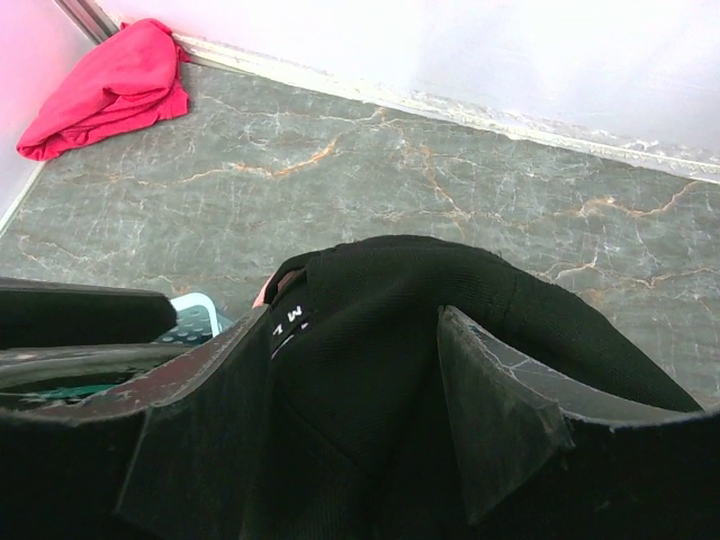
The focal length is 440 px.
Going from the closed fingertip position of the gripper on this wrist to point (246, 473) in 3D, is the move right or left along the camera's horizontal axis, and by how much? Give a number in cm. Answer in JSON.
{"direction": "left", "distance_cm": 2.8}

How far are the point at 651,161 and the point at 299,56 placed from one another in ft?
1.210

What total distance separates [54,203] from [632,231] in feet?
2.032

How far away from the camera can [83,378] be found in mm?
105

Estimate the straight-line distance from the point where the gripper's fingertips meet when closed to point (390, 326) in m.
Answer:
0.013

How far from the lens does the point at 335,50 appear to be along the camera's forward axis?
0.446 meters

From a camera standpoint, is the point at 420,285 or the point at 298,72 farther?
the point at 298,72

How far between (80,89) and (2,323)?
0.491 m

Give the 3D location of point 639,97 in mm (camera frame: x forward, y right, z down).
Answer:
(347, 223, -139)

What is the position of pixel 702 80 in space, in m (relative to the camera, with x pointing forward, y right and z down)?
(0.315, 0.248, -0.138)

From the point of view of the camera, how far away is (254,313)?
0.440 feet

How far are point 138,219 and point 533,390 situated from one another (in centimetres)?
49.7

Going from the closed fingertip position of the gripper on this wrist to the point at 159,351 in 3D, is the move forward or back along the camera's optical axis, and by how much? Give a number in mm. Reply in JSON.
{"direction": "back", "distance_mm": 31}

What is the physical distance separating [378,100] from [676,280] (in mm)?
331

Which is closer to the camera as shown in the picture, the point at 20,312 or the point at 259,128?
the point at 20,312

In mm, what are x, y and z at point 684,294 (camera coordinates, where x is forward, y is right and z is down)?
(360, 269, 19)

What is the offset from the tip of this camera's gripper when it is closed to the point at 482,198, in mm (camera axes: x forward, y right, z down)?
(270, 119, -87)

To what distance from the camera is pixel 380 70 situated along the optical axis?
0.441m

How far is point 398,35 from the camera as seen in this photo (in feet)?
1.283

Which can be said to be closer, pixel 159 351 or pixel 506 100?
pixel 159 351

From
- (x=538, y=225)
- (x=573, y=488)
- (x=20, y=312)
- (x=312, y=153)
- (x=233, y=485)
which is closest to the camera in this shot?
(x=573, y=488)

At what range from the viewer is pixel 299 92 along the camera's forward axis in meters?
0.503

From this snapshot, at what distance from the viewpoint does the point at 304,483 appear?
0.433 ft

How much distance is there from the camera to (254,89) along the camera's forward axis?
516 mm

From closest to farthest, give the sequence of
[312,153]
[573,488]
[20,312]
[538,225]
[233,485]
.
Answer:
[573,488] < [233,485] < [20,312] < [538,225] < [312,153]

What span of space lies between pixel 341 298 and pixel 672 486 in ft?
0.389

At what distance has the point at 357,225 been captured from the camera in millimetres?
434
